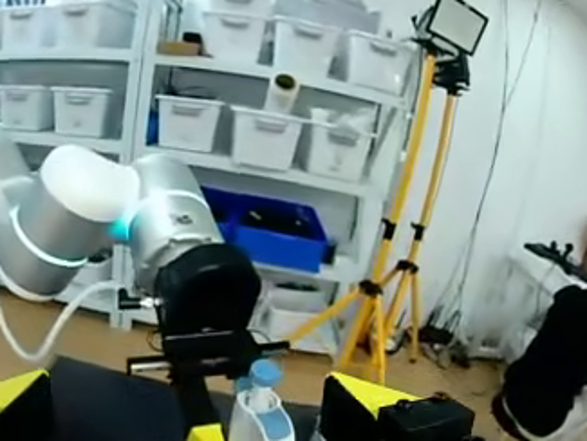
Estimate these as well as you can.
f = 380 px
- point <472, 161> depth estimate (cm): 222
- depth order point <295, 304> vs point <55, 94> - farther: point <295, 304>
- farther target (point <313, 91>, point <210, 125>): point <313, 91>
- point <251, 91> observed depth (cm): 193
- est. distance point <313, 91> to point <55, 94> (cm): 124
